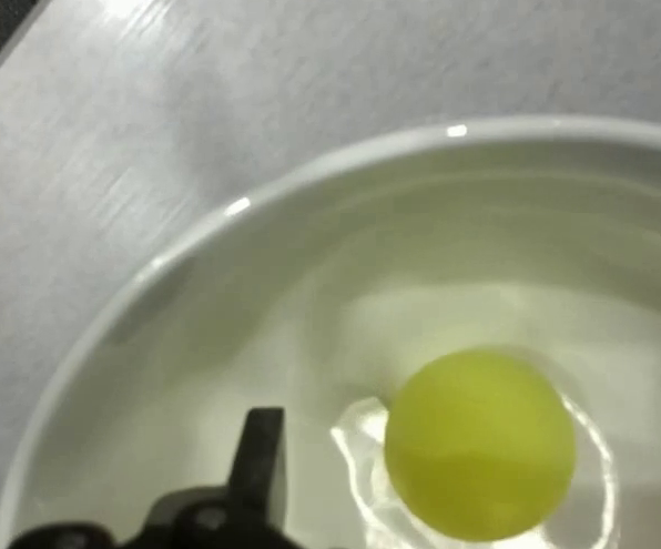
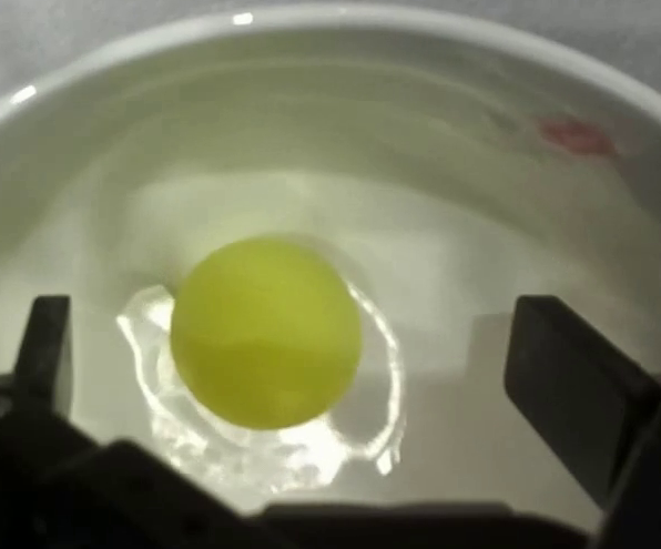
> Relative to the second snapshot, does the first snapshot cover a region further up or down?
up
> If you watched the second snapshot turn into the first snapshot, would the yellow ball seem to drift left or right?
right
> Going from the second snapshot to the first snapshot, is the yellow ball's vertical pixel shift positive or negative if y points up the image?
negative
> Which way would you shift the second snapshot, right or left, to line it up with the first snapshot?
right
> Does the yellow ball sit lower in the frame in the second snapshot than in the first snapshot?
no
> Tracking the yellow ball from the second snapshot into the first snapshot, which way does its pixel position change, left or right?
right
